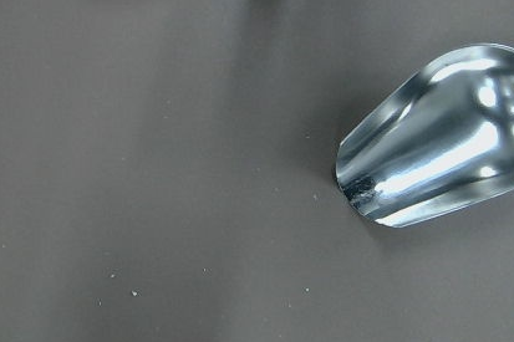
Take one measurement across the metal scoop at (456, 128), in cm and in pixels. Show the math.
True size ≈ 9.8 cm
Edges: (432, 60), (483, 201)
Size in the image = √((483 − 432)² + (201 − 60)²) = 150 px
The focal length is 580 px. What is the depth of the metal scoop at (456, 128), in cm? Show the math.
Depth = focal length × true size ÷ size in the image = 580 × 9.8 ÷ 150 = 37.9 cm
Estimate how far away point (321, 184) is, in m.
0.41
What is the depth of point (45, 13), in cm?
46.5
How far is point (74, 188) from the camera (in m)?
0.42
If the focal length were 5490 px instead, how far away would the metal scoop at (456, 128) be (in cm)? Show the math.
Depth = focal length × true size ÷ size in the image = 5490 × 9.8 ÷ 150 = 358.7 cm
